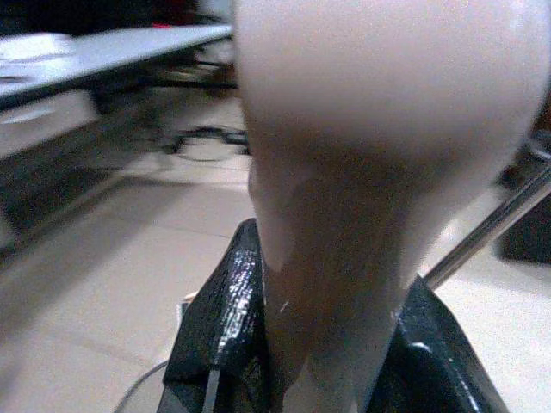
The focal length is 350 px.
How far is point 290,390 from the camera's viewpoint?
61 mm

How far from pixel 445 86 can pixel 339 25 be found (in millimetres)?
16

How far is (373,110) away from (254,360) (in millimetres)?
42

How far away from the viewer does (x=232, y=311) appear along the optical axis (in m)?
0.058

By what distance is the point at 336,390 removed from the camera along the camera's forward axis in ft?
0.188

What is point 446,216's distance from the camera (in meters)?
0.055

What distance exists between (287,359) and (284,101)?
40 mm

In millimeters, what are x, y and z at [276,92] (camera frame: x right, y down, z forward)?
(0, -15, 48)

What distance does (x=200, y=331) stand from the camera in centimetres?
5.9

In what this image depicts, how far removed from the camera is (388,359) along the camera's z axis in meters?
0.057

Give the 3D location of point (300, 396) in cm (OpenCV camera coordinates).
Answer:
(0.4, 3.3, 6.0)

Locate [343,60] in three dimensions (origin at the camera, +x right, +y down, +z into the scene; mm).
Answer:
(9, -19, 45)

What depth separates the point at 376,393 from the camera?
5.9cm

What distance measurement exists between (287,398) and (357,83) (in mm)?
53

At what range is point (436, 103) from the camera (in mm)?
45

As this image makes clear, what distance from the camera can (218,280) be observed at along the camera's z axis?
0.216ft
